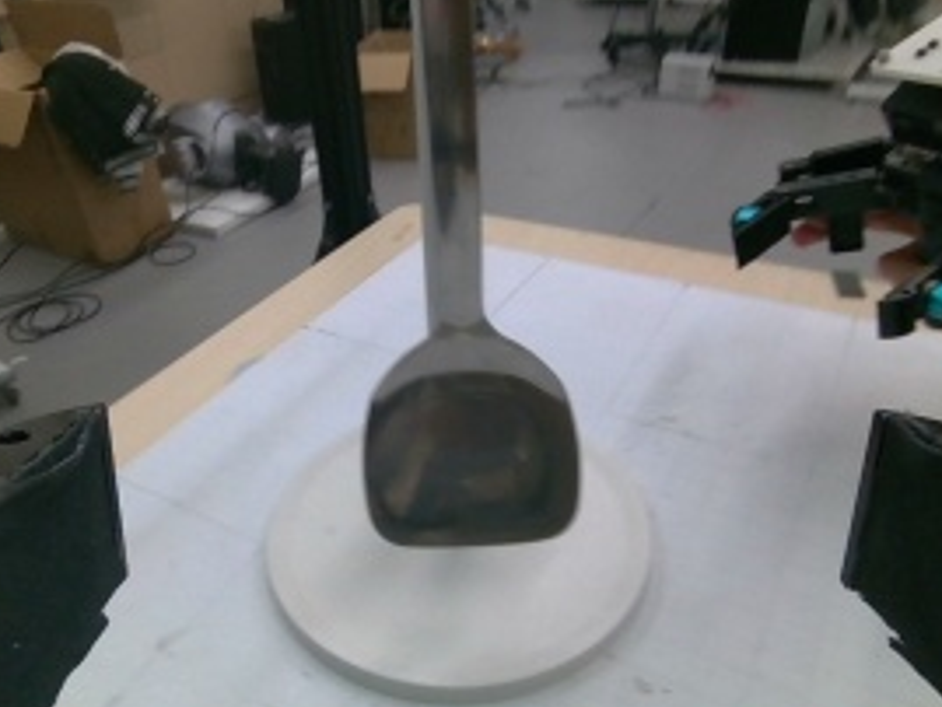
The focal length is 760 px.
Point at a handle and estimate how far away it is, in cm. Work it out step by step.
Pixel: (435, 54)
Opposite edges: (418, 153), (477, 150)
Size in the image = √((477 − 418)² + (153 − 150)²) = 59 px
Physical size ≈ 2.2 cm
Depth = focal length × physical size / size in the image = 760 × 2.2 / 59 = 28.3 cm
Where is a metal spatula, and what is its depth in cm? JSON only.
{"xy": [471, 432], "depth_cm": 30.4}
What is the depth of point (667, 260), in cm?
68.3
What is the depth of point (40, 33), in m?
2.101
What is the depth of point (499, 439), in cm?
30.4
